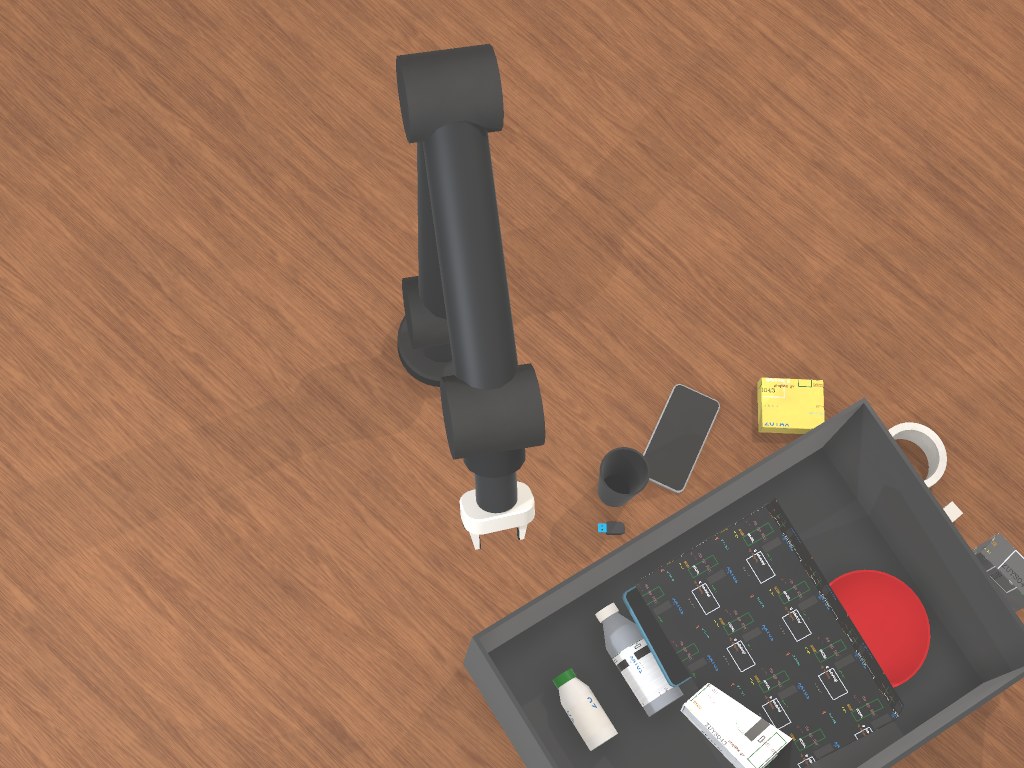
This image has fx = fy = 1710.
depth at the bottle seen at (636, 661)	2.26 m
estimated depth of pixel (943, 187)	2.57 m
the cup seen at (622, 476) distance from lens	2.39 m
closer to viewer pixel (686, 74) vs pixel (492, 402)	pixel (492, 402)
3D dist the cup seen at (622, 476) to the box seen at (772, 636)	0.36 m
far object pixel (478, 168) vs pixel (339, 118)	pixel (339, 118)
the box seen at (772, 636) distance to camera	2.13 m
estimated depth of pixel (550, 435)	2.41 m
